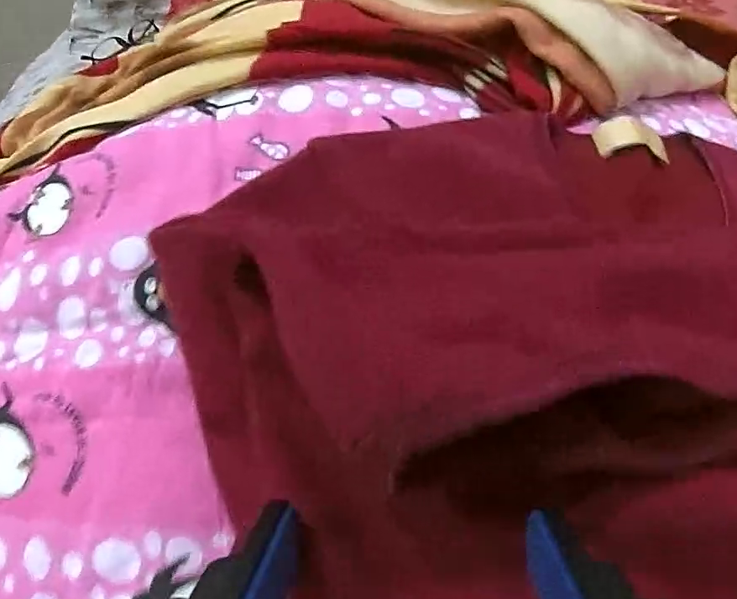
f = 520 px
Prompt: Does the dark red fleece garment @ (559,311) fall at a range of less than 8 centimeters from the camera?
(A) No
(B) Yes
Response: (A) No

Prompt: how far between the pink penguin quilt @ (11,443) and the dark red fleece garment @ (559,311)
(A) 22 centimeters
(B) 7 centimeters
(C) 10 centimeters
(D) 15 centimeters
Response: (A) 22 centimeters

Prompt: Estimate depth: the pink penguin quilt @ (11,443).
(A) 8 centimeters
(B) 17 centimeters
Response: (B) 17 centimeters

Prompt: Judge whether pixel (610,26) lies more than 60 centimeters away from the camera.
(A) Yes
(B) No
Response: (B) No

